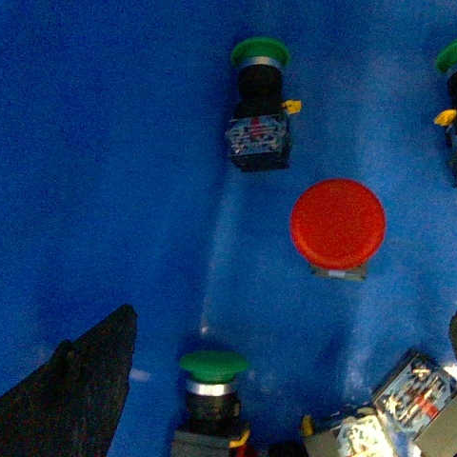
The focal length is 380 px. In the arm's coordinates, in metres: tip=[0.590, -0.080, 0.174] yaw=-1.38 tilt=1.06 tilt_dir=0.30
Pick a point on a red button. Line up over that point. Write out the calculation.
Red button: pixel (338, 223)
Spot straight below the gripper: (305, 383)
Offset right in the image ~ 0.019 m
Offset up in the image ~ 0.048 m
Image right, in the arm's axes = (cos(yaw), sin(yaw)) = (cos(-1.38), sin(-1.38)) = (0.190, -0.982)
Image up, in the arm's axes = (-sin(yaw), cos(yaw)) = (0.982, 0.190)
Move = offset right * image right + offset up * image up = 0.019 * (0.190, -0.982) + 0.048 * (0.982, 0.190) = (0.051, -0.010) m
Target = tip + move = (0.590, -0.080) + (0.051, -0.010) = (0.641, -0.090) m
Distance to move = sqrt(0.051**2 + (-0.010)**2) = 0.052 m
Lined up before the move (within 0.02 m)? 0.052 >= 0.02, so no
